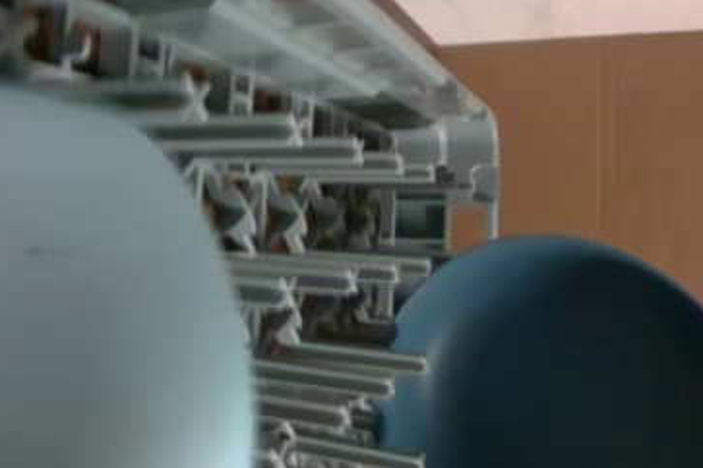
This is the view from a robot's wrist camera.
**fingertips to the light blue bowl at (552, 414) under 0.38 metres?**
yes

